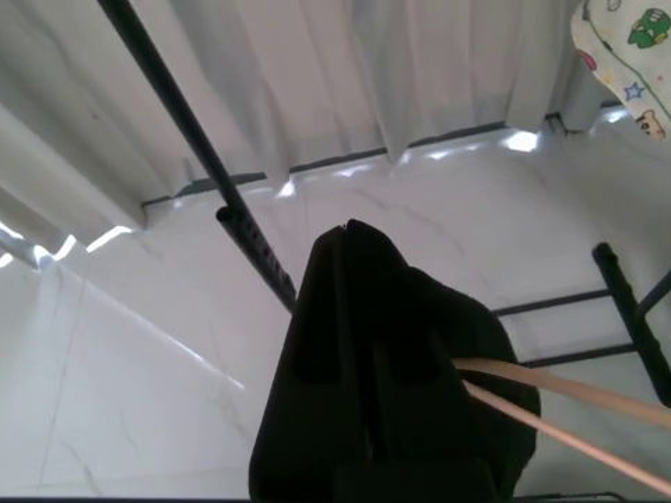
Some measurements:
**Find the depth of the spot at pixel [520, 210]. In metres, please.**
About 1.385 m.

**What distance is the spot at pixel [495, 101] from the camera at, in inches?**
The depth is 56.0 in.

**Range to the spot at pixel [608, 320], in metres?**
It's roughly 1.183 m from the lens.

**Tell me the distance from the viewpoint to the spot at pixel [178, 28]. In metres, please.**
Its depth is about 1.062 m.

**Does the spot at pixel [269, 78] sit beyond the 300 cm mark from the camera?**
No.

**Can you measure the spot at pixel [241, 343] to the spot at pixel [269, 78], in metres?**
The distance is about 0.764 m.

